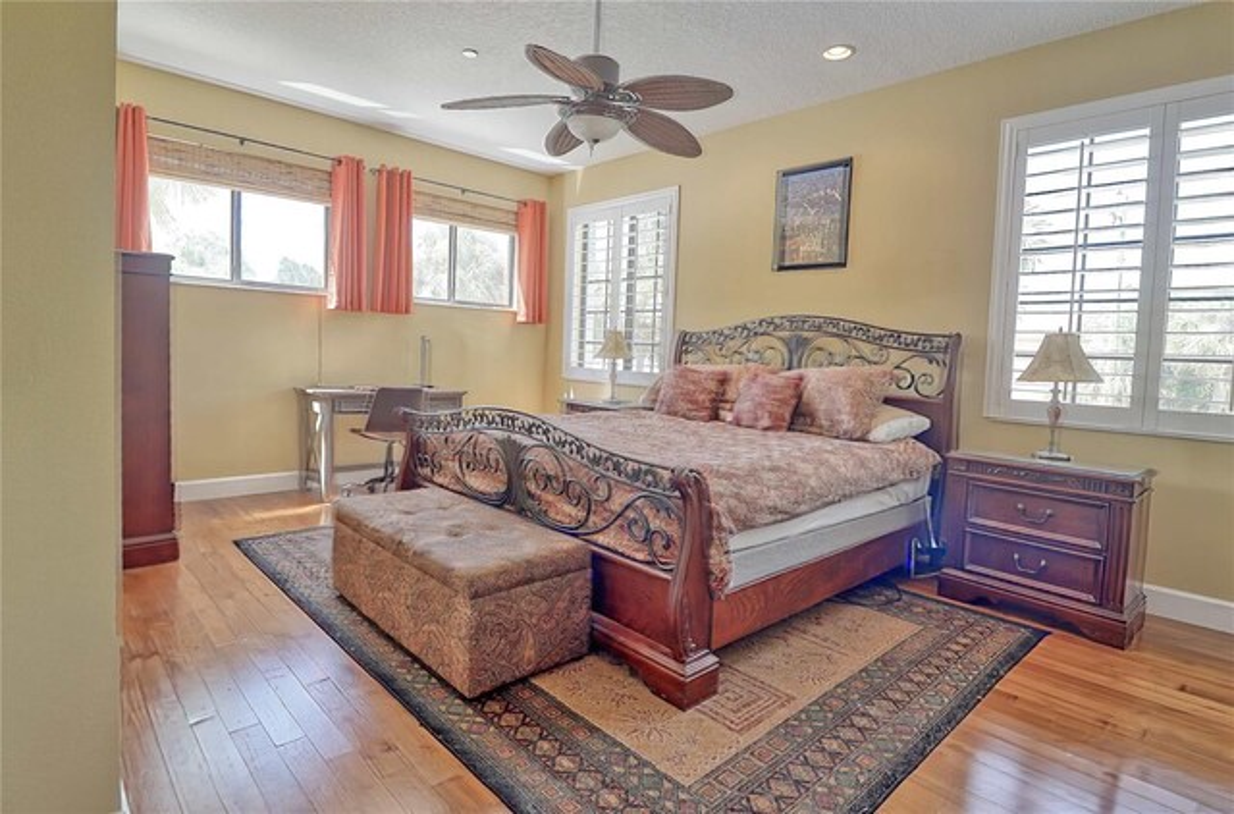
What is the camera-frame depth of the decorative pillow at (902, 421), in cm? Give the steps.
Edge pixels: (871, 423), (931, 423)
True size across the line of sight ≈ 33.5 cm
Size in the image = 931 - 871 = 60 px
Focal length ≈ 650 px
Distance = focal length · true size / size in the image = 650 · 33.5 / 60 = 362.9 cm
